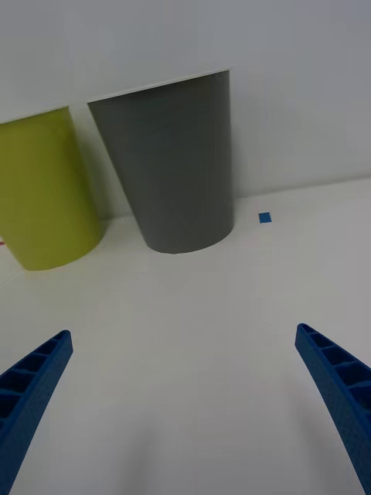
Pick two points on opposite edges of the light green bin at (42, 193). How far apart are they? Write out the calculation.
Real span ≈ 23.1 cm
Edge pixels: (23, 118), (60, 266)
Span in the image = sqrt((60 - 23)^2 + (266 - 118)^2) = 153 px
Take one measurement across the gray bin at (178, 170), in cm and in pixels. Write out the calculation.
Real span ≈ 22.9 cm
Edge pixels: (157, 86), (197, 250)
Span in the image = sqrt((197 - 157)^2 + (250 - 86)^2) = 169 px
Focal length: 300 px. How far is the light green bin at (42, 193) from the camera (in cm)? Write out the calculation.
Distance = focal length * real span / span in the image = 300 * 23.1 / 153 = 45.3 cm
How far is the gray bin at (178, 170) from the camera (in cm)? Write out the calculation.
Distance = focal length * real span / span in the image = 300 * 22.9 / 169 = 40.7 cm
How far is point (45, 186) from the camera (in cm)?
44.5
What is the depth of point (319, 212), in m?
0.495
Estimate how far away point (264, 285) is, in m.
0.365
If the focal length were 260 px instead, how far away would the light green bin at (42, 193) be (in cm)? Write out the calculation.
Distance = focal length * real span / span in the image = 260 * 23.1 / 153 = 39.3 cm
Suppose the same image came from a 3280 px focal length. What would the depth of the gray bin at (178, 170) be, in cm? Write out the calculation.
Distance = focal length * real span / span in the image = 3280 * 22.9 / 169 = 444.4 cm
